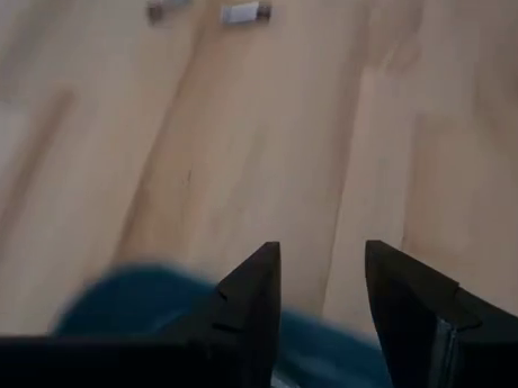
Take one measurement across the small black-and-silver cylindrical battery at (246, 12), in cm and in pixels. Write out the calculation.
Physical size ≈ 4.2 cm
Edge pixels: (220, 15), (271, 10)
Size in pixels = √((271 − 220)² + (15 − 10)²) = 51 px
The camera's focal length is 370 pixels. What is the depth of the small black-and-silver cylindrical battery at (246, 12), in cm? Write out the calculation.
Distance from the camera = focal length × physical size / size in pixels = 370 × 4.2 / 51 = 30.5 cm
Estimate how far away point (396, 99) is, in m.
0.287
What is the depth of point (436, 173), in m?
0.267
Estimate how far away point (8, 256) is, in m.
0.225
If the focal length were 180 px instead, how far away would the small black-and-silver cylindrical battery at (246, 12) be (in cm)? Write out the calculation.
Distance from the camera = focal length × physical size / size in pixels = 180 × 4.2 / 51 = 14.8 cm
